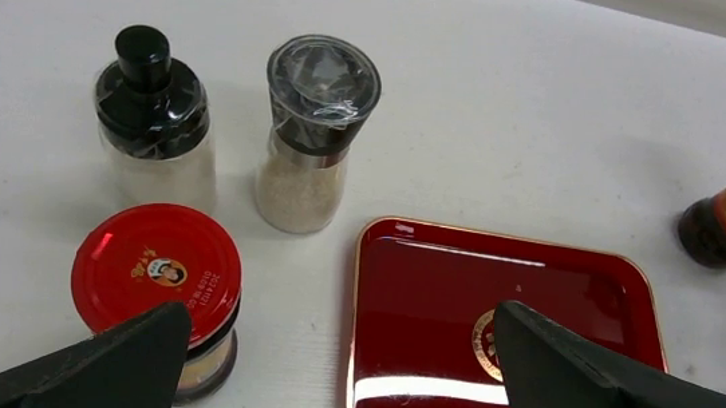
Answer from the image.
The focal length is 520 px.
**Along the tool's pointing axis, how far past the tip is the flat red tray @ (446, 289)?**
about 15cm

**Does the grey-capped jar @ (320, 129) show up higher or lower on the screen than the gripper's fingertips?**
higher

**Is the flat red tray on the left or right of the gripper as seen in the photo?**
right

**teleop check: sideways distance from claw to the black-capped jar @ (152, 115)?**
10cm to the left

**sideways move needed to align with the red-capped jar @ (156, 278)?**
7cm to the left

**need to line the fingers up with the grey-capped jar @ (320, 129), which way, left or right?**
left

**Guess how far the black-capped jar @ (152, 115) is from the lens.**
about 27cm

